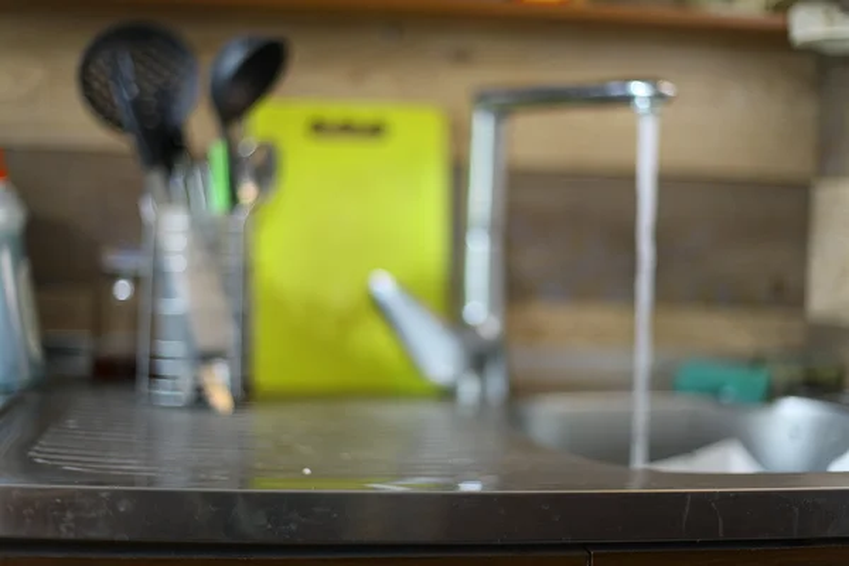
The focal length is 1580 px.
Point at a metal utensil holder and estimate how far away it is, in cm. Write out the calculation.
Location: (190, 302)
Opposite edges: (181, 405), (197, 214)
Apparent size = √((197 - 181)² + (405 - 214)²) = 192 px
Real size ≈ 14.6 cm
Distance from the camera = focal length × real size / apparent size = 1580 × 14.6 / 192 = 120.1 cm
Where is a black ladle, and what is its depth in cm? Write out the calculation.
Location: (242, 89)
Opposite edges: (231, 201), (255, 37)
Apparent size = √((255 - 231)² + (201 - 37)²) = 166 px
Real size ≈ 12.4 cm
Distance from the camera = focal length × real size / apparent size = 1580 × 12.4 / 166 = 118.0 cm
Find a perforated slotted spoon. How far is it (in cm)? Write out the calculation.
Location: (142, 87)
Opposite edges: (115, 26), (173, 167)
Apparent size = √((173 - 115)² + (167 - 26)²) = 152 px
Real size ≈ 11.5 cm
Distance from the camera = focal length × real size / apparent size = 1580 × 11.5 / 152 = 119.5 cm
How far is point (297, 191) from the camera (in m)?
1.33
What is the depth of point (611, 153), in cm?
139.8
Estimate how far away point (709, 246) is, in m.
1.42
